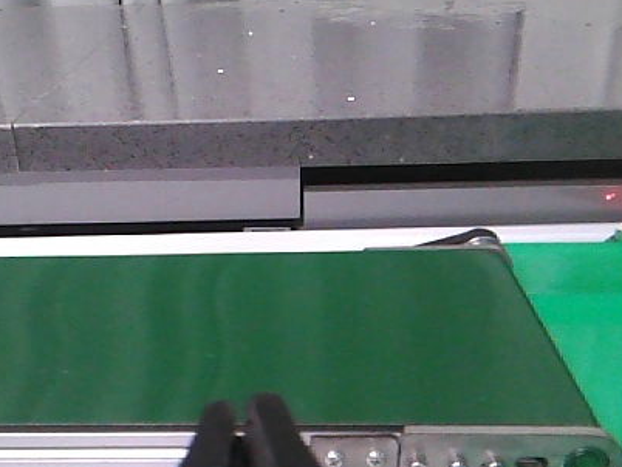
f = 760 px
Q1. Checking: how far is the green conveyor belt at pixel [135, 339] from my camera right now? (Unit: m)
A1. 0.347 meters

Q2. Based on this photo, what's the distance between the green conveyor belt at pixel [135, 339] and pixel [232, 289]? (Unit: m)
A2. 0.061 meters

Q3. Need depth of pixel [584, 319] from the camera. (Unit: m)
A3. 0.473 meters

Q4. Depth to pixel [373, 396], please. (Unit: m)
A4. 0.307 meters

